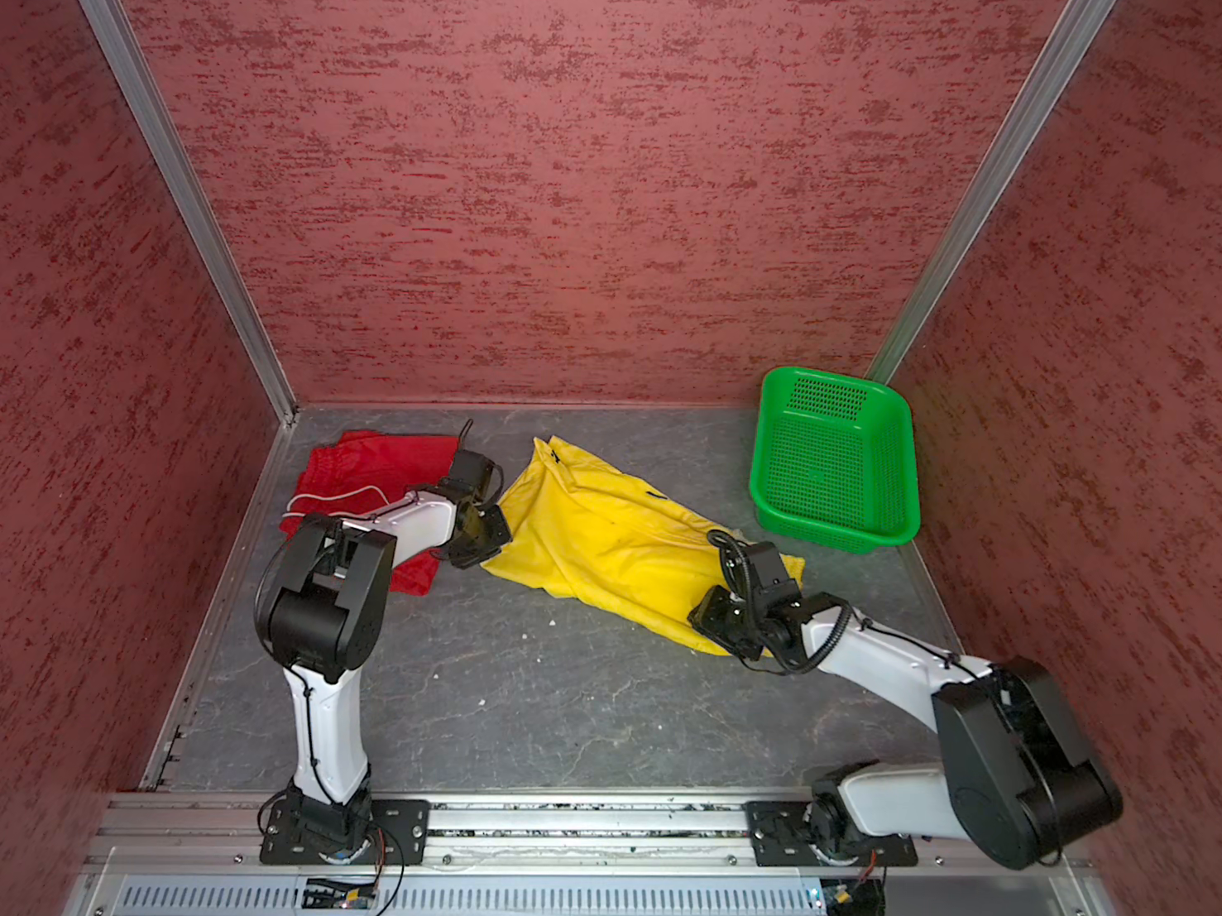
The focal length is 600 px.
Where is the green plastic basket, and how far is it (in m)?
(835, 465), 1.137 m
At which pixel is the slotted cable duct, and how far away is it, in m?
(275, 897), 0.713 m
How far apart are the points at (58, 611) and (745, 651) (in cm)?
85.0
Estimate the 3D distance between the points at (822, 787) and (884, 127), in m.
0.879
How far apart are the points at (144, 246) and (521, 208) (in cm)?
54.1
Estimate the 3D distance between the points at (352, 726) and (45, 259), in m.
0.621
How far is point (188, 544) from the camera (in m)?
0.933
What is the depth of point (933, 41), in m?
0.773
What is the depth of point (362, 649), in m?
0.555
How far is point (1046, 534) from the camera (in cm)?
81.4
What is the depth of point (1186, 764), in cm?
63.2
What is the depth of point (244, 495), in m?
1.129
